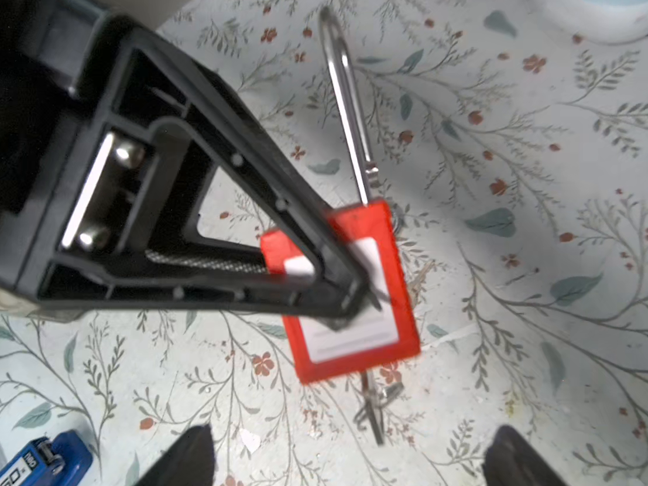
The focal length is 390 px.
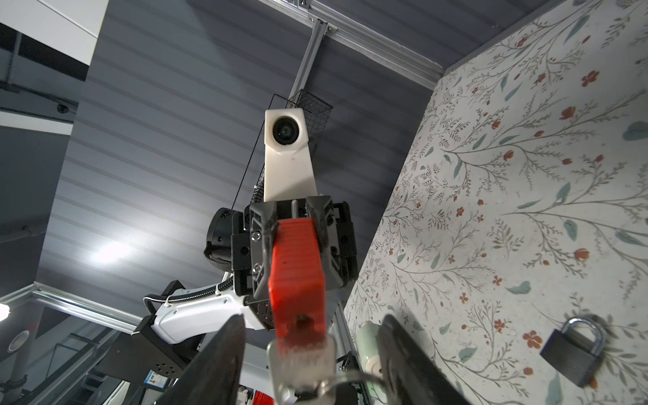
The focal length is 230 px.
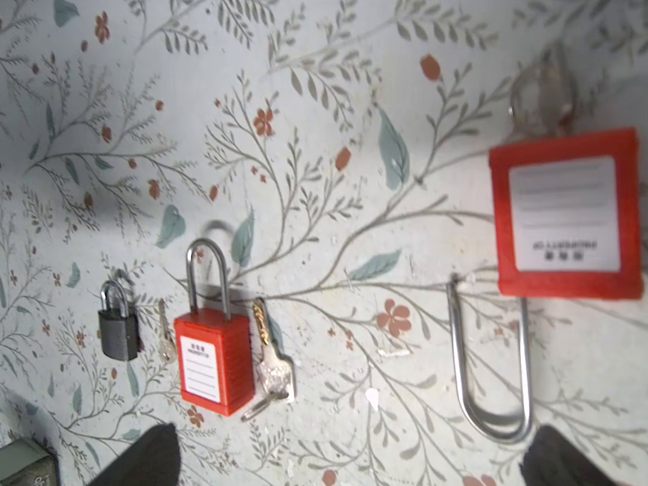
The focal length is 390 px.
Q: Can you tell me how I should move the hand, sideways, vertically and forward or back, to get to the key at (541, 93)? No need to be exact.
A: right: 0.06 meters, up: 0.06 meters and forward: 0.07 meters
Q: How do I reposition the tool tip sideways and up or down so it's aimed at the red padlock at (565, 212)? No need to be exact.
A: right: 0.06 meters and up: 0.04 meters
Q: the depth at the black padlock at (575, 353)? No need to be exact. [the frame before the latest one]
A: ~0.20 meters
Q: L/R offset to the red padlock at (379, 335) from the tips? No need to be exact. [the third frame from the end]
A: right: 0.01 meters
